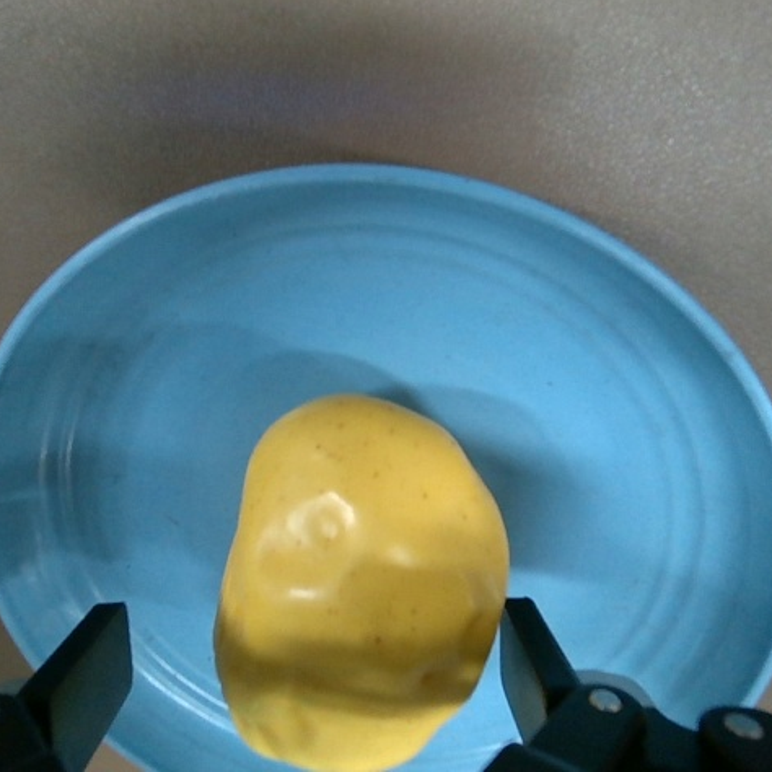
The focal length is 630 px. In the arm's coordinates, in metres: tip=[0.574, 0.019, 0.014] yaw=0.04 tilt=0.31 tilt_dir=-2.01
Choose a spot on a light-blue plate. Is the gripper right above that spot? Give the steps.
Light-blue plate: at (619, 429)
Going straight down, the gripper lands at: (316, 613)
Error right in the picture ≈ 0.070 m
Error up in the picture ≈ 0.052 m
Picture right, in the arm's axes = (cos(yaw), sin(yaw)) = (cos(0.04), sin(0.04)) = (0.999, 0.040)
Picture up, in the arm's axes = (-sin(yaw), cos(yaw)) = (-0.040, 0.999)
Move = error right · picture right + error up · picture up = 0.070 · (0.999, 0.040) + 0.052 · (-0.040, 0.999) = (0.068, 0.055) m
Target = tip + move = (0.574, 0.019) + (0.068, 0.055) = (0.642, 0.074) m
Distance to move = √(0.068² + 0.055²) = 0.087 m
Lined up (within 0.02 m)? 0.087 ≥ 0.02, so no
